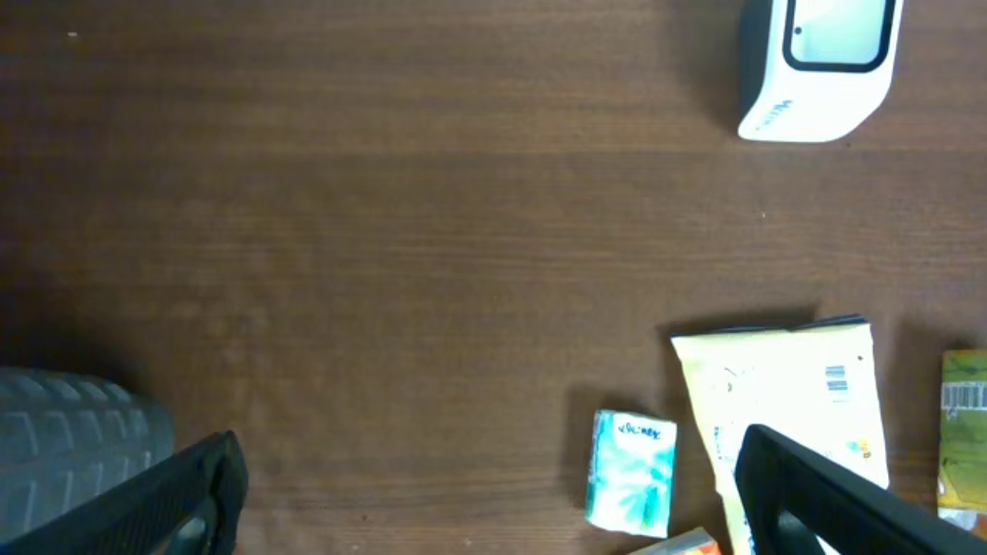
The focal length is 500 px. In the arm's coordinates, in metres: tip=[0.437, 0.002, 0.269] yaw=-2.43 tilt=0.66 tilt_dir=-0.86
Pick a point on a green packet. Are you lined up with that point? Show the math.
Green packet: at (628, 492)
Going straight down, the gripper lands at: (493, 403)
Error right in the picture ≈ 0.091 m
Error up in the picture ≈ -0.056 m
Picture right, in the arm's axes = (cos(yaw), sin(yaw)) = (cos(-2.43), sin(-2.43)) = (-0.757, -0.653)
Picture up, in the arm's axes = (-sin(yaw), cos(yaw)) = (0.653, -0.757)
Move = error right × picture right + error up × picture up = 0.091 × (-0.757, -0.653) + (-0.056) × (0.653, -0.757) = (-0.105, -0.017) m
Goal = tip + move = (0.437, 0.002) + (-0.105, -0.017) = (0.332, -0.015) m
Length of the move = √((-0.105)² + (-0.017)²) = 0.106 m
Lined up (within 0.02 m)? 0.106 ≥ 0.02, so no
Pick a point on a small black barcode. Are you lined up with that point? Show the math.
Small black barcode: at (958, 400)
Going straight down, the gripper lands at: (493, 403)
Error right in the picture ≈ 0.331 m
Error up in the picture ≈ 0.005 m
Picture right, in the arm's axes = (cos(yaw), sin(yaw)) = (cos(-2.43), sin(-2.43)) = (-0.757, -0.653)
Picture up, in the arm's axes = (-sin(yaw), cos(yaw)) = (0.653, -0.757)
Move = error right × picture right + error up × picture up = 0.331 × (-0.757, -0.653) + 0.005 × (0.653, -0.757) = (-0.247, -0.220) m
Goal = tip + move = (0.437, 0.002) + (-0.247, -0.220) = (0.190, -0.218) m
Length of the move = √((-0.247)² + (-0.220)²) = 0.331 m
Lined up (within 0.02 m)? 0.331 ≥ 0.02, so no
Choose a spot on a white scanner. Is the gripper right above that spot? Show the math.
White scanner: at (818, 43)
Going straight down, the gripper lands at: (493, 403)
Error right in the picture ≈ 0.225 m
Error up in the picture ≈ 0.248 m
Picture right, in the arm's axes = (cos(yaw), sin(yaw)) = (cos(-2.43), sin(-2.43)) = (-0.757, -0.653)
Picture up, in the arm's axes = (-sin(yaw), cos(yaw)) = (0.653, -0.757)
Move = error right × picture right + error up × picture up = 0.225 × (-0.757, -0.653) + 0.248 × (0.653, -0.757) = (-0.008, -0.335) m
Goal = tip + move = (0.437, 0.002) + (-0.008, -0.335) = (0.429, -0.333) m
Length of the move = √((-0.008)² + (-0.335)²) = 0.335 m
Lined up (within 0.02 m)? 0.335 ≥ 0.02, so no
